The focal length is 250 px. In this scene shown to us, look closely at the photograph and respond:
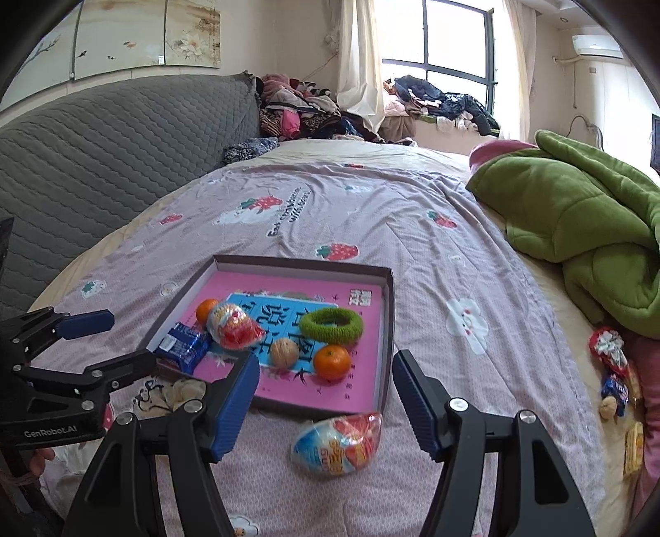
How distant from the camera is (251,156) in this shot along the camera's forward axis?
1.17 metres

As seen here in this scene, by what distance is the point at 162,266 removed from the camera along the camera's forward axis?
432mm

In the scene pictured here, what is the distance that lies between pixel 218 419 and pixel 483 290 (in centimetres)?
41.2

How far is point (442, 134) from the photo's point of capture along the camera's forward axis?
6.976 ft

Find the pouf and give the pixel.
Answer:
(332, 326)

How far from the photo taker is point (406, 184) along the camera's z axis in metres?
0.70

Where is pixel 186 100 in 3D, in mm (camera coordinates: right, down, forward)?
(-688, -921, 832)

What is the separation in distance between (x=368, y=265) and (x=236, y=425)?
1.030 feet

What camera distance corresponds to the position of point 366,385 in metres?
0.25

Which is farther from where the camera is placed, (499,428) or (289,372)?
(289,372)

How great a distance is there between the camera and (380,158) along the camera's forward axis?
1064mm

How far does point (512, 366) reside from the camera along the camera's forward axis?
24.3 centimetres

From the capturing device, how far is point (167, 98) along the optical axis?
72.0 cm

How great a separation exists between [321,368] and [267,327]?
10.5 centimetres

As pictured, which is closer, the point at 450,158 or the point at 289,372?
the point at 289,372

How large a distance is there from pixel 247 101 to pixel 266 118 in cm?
23.0

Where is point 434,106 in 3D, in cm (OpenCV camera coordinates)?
(114.3, -195.6, 202.1)

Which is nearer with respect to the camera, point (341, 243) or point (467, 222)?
point (341, 243)
